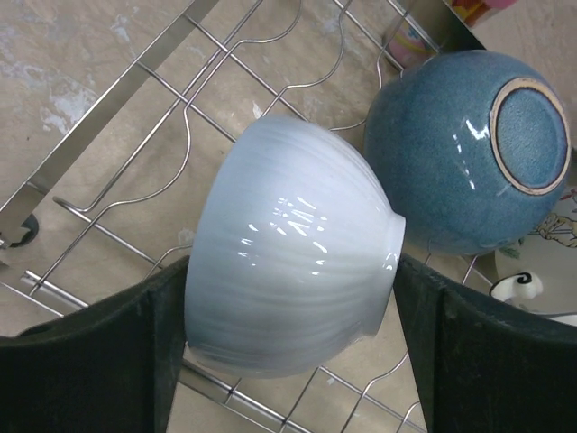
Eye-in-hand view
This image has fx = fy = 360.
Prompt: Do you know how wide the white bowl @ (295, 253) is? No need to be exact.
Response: I'd estimate 7 cm.

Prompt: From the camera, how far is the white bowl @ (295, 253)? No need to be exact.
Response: Its depth is about 11 cm.

